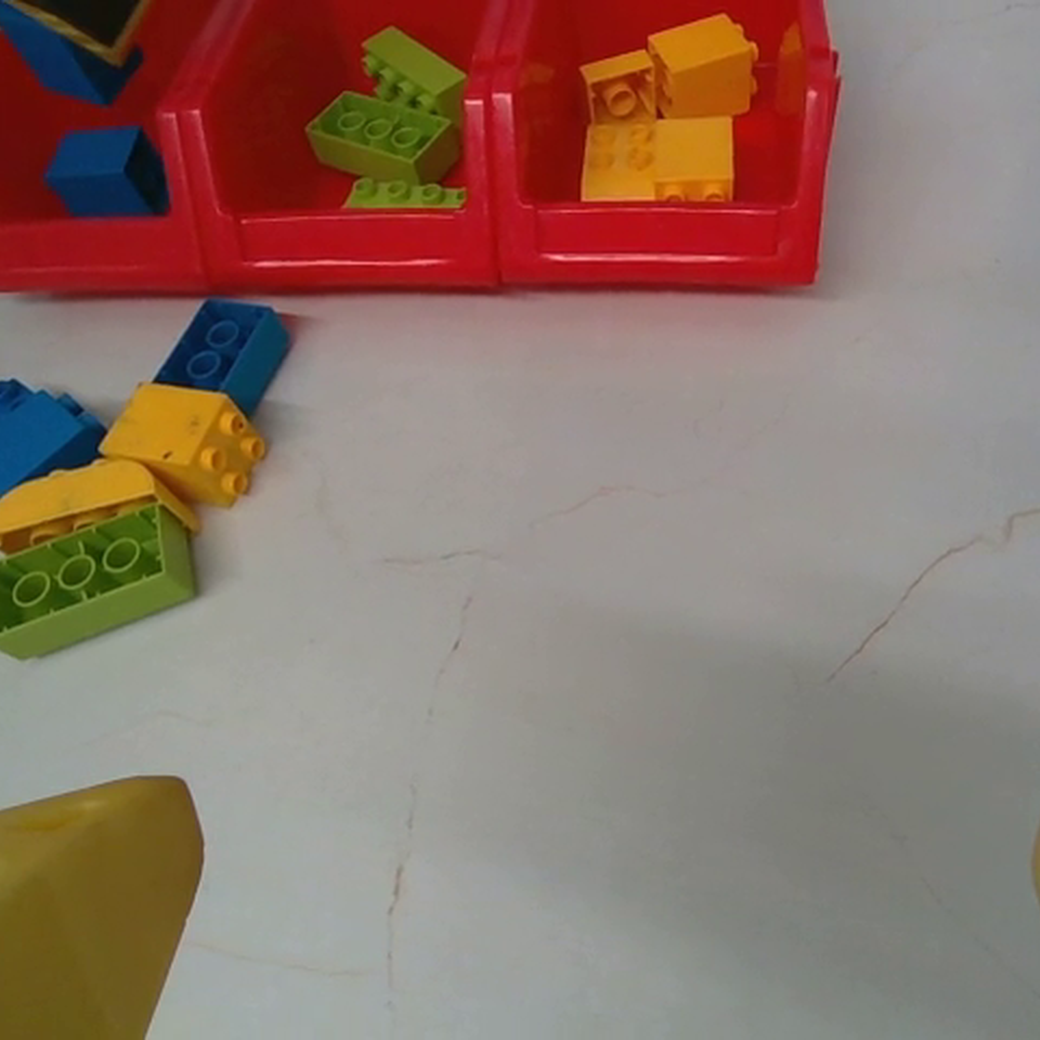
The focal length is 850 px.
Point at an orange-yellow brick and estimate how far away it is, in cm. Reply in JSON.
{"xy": [189, 434], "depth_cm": 30.1}
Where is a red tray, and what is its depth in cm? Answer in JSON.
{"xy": [228, 87], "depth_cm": 33.9}
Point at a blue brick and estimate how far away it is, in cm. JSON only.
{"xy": [20, 434], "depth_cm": 31.0}
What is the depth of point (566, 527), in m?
0.30
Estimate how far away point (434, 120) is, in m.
0.38
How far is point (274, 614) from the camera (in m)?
0.30
